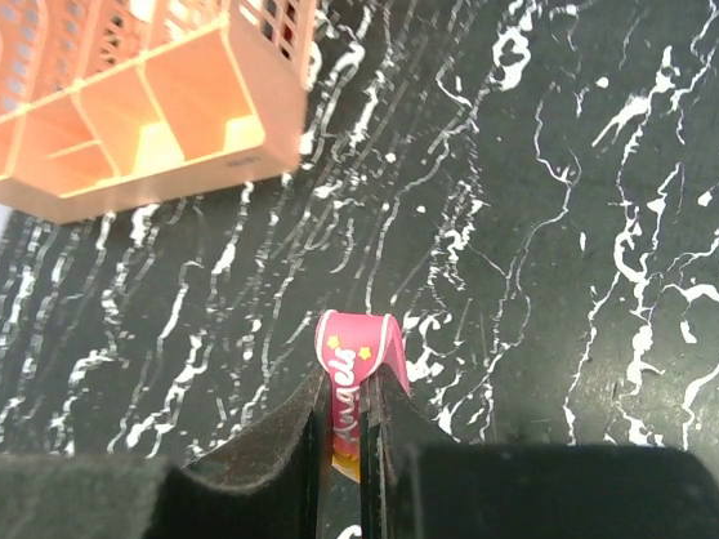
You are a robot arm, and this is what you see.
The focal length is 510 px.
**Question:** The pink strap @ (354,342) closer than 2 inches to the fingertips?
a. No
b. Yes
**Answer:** b

